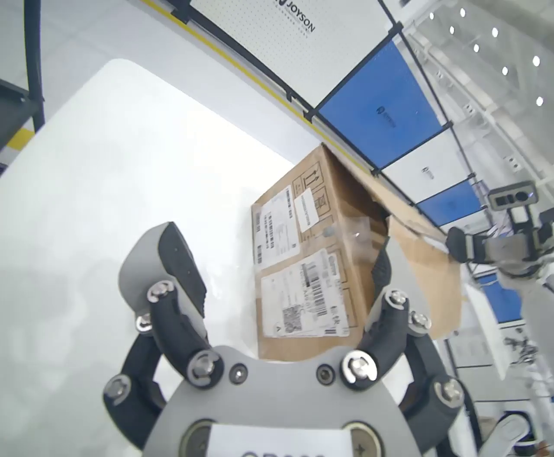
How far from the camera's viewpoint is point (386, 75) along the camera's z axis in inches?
81.28

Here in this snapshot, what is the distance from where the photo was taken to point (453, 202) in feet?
12.60

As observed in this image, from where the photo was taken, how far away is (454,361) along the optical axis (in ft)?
7.72

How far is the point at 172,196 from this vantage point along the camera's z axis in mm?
274

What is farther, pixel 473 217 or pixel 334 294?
pixel 473 217

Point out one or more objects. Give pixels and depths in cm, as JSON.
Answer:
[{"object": "box", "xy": [303, 259], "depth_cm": 24.6}]

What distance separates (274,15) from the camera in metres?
1.66

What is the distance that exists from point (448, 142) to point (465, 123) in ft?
5.70

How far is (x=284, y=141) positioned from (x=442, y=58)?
402.3 centimetres

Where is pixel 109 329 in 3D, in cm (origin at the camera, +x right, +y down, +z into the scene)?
(-15.8, 9.2, 18.0)

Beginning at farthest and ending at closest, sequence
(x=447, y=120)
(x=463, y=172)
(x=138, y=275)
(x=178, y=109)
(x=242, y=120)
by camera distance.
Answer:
(x=463, y=172) → (x=447, y=120) → (x=242, y=120) → (x=178, y=109) → (x=138, y=275)

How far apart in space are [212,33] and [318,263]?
2466 mm

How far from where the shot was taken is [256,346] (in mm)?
264

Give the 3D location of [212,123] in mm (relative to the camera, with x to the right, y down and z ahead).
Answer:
(-131, -197, 382)

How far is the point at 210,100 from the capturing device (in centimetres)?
144.6

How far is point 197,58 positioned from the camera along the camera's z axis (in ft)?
5.11

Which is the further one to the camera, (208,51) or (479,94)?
(479,94)

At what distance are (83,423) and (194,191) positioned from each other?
10.34 inches
